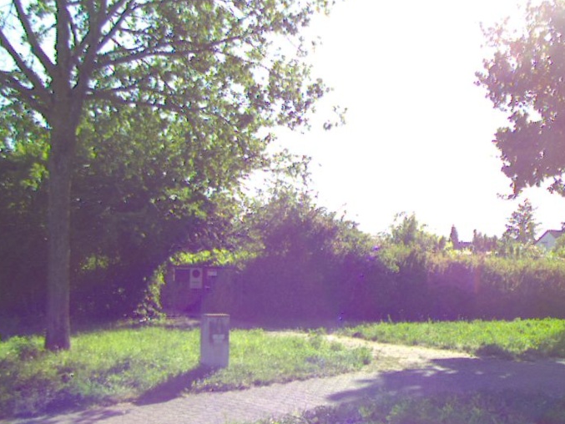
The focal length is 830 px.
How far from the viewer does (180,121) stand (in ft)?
43.8

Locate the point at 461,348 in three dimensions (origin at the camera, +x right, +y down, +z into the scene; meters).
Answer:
(3.30, 2.40, 14.83)

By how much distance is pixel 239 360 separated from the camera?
10.3 m

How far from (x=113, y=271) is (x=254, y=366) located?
12748mm

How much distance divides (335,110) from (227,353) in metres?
4.29

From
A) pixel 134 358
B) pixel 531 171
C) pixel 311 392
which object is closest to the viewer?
pixel 311 392

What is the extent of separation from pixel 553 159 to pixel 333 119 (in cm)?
634

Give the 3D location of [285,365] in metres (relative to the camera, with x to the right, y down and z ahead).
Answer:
(0.05, 1.96, 10.90)

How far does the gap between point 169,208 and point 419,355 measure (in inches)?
409

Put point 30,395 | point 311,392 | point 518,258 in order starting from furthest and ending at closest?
point 518,258
point 311,392
point 30,395

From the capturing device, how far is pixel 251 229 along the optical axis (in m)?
25.6

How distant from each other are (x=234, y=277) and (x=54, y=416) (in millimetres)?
18773

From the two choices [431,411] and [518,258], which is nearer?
[431,411]

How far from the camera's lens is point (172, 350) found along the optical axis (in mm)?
11253

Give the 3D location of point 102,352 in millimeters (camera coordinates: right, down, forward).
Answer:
(-2444, 1857, 11406)

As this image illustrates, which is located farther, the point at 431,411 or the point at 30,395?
the point at 30,395

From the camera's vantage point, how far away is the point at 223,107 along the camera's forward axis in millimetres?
13029

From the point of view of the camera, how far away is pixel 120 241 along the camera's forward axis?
22.5 meters

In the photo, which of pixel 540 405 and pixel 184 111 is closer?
pixel 540 405

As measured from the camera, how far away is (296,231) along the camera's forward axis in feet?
84.4

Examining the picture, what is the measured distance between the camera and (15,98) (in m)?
13.2

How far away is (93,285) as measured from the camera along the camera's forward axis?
71.9ft

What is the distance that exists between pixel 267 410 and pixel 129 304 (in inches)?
583
